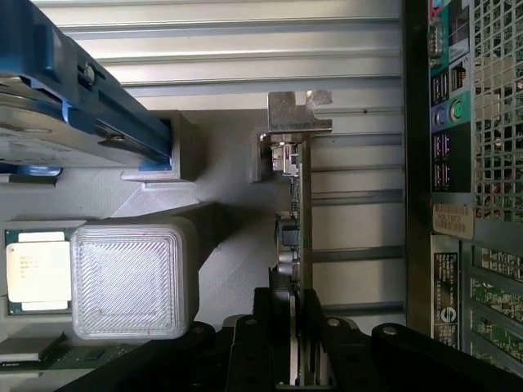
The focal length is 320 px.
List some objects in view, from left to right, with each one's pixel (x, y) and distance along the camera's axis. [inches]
blue hard drive caddy: [60, 107], 3.4 in
clear plastic box: [131, 278], 2.9 in

